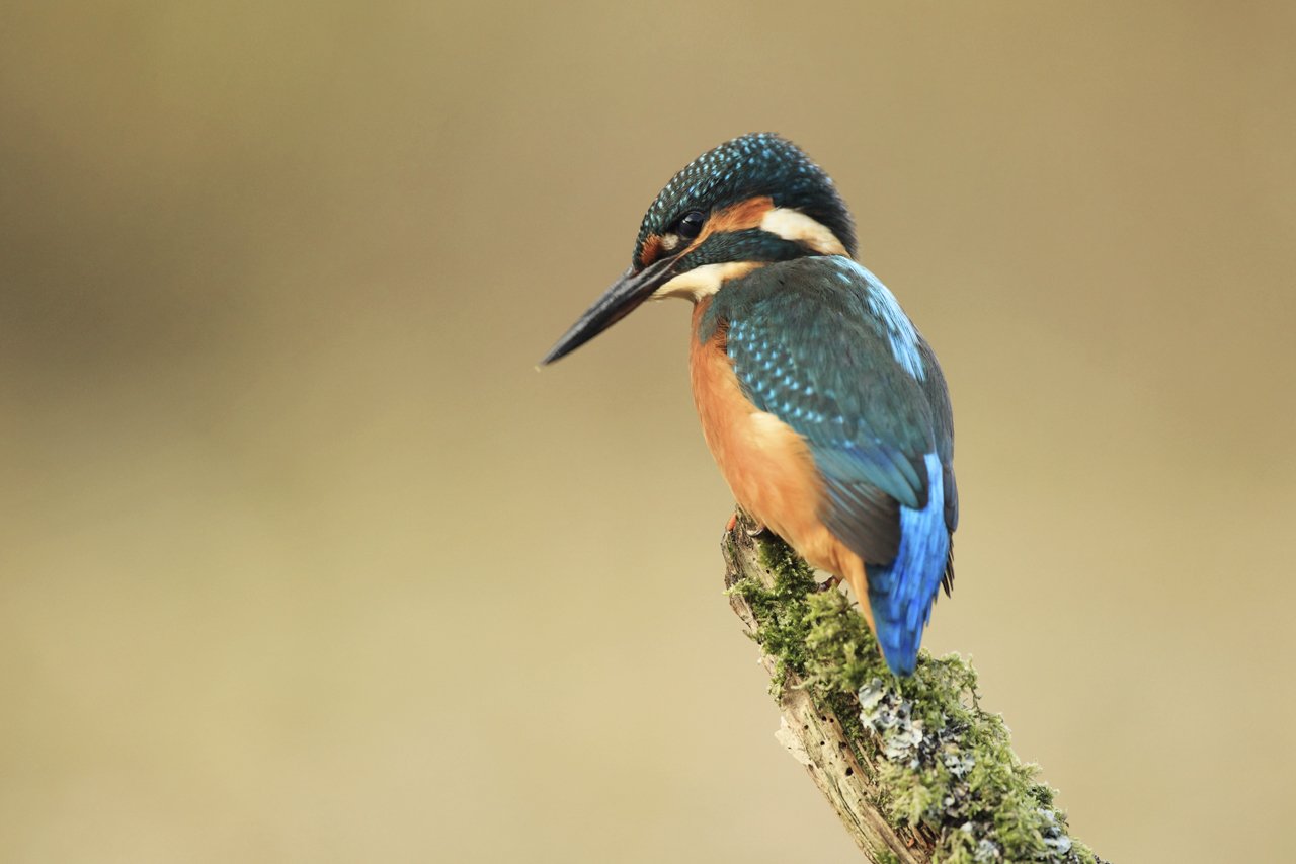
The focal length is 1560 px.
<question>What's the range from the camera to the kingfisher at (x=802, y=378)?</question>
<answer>33.2 centimetres</answer>
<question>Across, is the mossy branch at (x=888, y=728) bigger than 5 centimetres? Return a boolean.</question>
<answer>false</answer>
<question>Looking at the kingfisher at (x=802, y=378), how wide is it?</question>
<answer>5.0 centimetres</answer>
